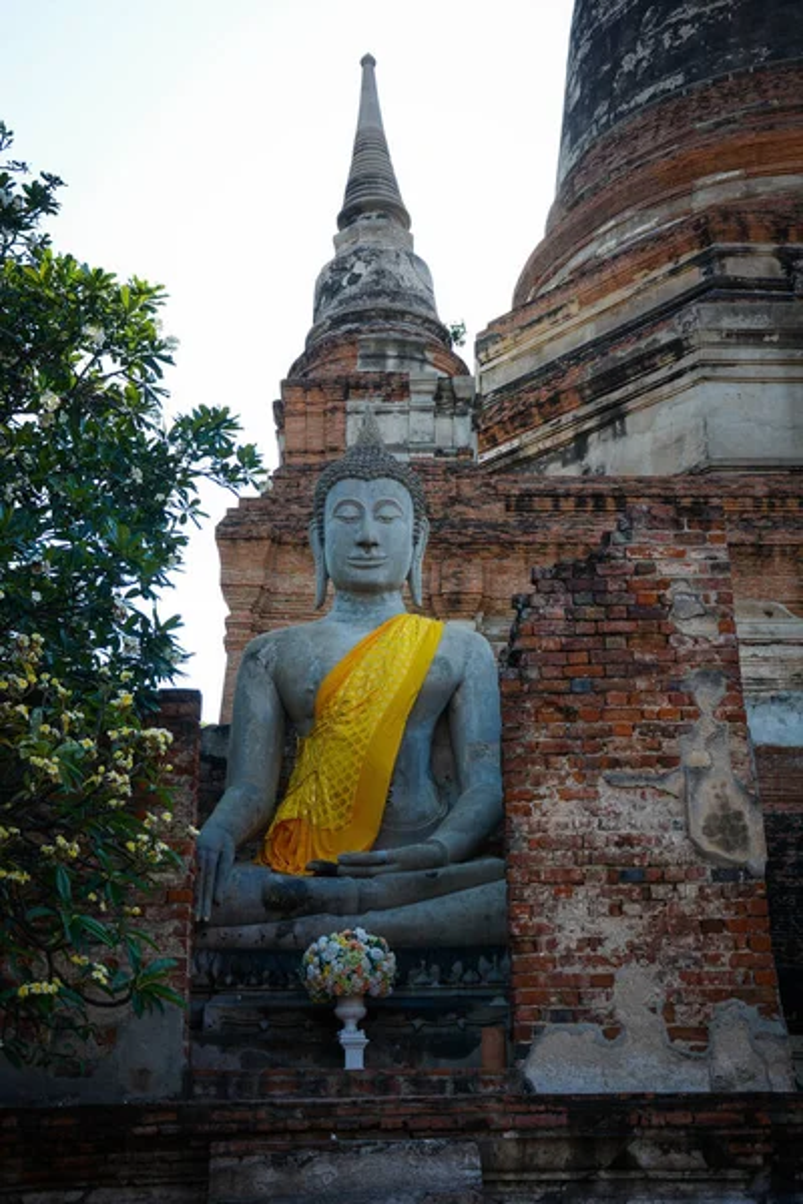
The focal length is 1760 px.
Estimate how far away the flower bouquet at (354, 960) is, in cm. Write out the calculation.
Edges: (301, 964), (396, 964)
Real size ≈ 35.1 cm
Size in pixels = 396 - 301 = 95 px
Distance = focal length · real size / size in pixels = 1760 · 35.1 / 95 = 650.3 cm
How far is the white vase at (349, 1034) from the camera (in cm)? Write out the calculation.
Edges: (349, 997), (355, 1071)
Real size ≈ 27.1 cm
Size in pixels = √((355 - 349)² + (1071 - 997)²) = 74 px
Distance = focal length · real size / size in pixels = 1760 · 27.1 / 74 = 644.5 cm
